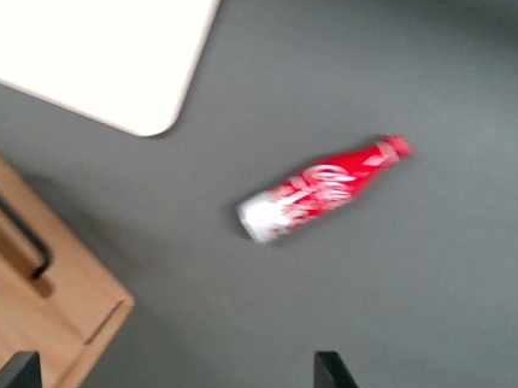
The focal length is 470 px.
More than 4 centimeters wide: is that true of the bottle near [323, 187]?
yes

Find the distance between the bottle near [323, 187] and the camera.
497 millimeters

